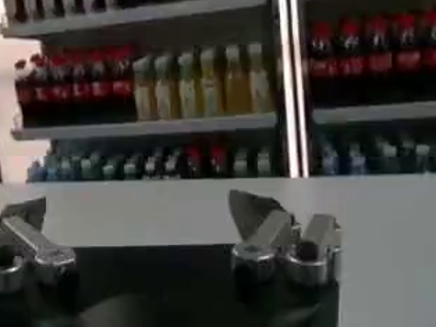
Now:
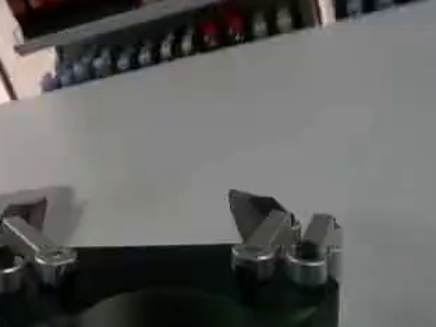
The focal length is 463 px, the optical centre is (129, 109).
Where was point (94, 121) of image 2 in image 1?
[53, 218]
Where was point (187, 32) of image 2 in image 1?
[173, 154]
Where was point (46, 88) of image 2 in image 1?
[32, 177]
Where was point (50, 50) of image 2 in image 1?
[45, 142]
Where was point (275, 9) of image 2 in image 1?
[257, 150]
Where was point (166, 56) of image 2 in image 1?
[150, 171]
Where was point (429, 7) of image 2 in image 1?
[360, 181]
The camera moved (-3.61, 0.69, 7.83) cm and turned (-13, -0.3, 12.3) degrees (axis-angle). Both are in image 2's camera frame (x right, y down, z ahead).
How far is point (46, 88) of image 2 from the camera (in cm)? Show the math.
Same point in image 1: (32, 177)
Lens distortion: small
With the camera's turn undone = (32, 177) rotated by (13, 0.3, -12.3) degrees = (41, 91)
Shift in x = 41 − 46 = -5 px, too small to triangulate
Depth ≈ 158.6 cm
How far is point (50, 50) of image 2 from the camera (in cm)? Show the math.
Same point in image 1: (45, 142)
Lens distortion: small
With the camera's turn undone = (45, 142) rotated by (13, 0.3, -12.3) degrees = (45, 54)
Shift in x = 45 − 50 = -5 px, too small to triangulate
Depth ≈ 214.5 cm
